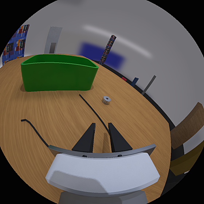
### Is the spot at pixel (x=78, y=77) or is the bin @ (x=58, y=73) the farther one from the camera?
the spot at pixel (x=78, y=77)

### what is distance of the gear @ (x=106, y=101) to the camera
21.7 centimetres

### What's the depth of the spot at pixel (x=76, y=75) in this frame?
18.3 centimetres

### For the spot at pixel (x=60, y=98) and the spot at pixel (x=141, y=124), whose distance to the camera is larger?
the spot at pixel (x=141, y=124)

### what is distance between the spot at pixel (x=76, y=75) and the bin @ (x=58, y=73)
5.7 centimetres

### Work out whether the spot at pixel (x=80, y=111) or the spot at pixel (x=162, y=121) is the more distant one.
the spot at pixel (x=162, y=121)

